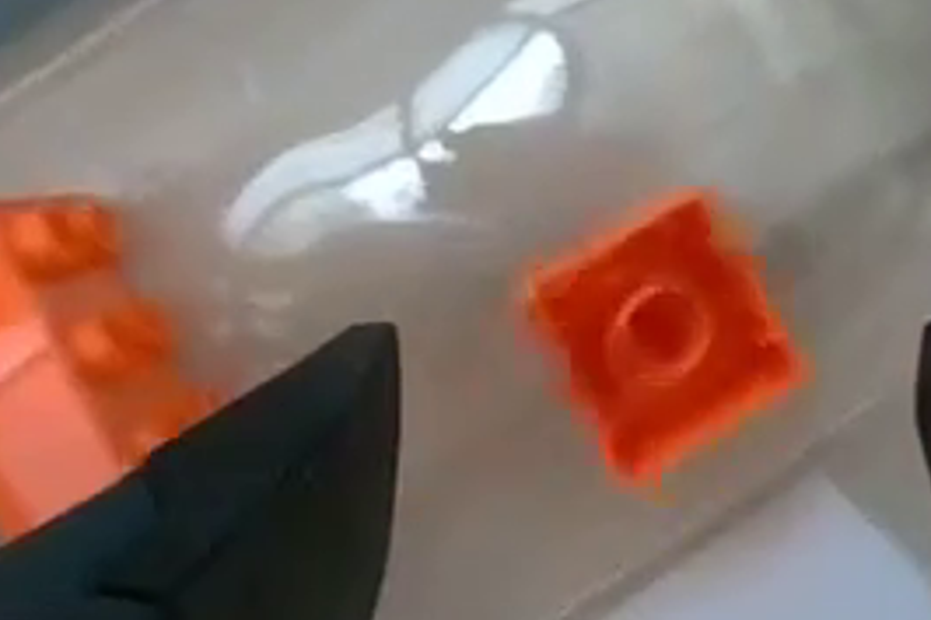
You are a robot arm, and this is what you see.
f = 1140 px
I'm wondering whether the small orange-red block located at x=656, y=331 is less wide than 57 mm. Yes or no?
yes
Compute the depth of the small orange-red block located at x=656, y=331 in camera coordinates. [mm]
160 mm
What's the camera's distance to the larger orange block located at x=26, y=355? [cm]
14.7 cm
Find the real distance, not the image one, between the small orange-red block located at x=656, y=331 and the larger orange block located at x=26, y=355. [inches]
3.3 in
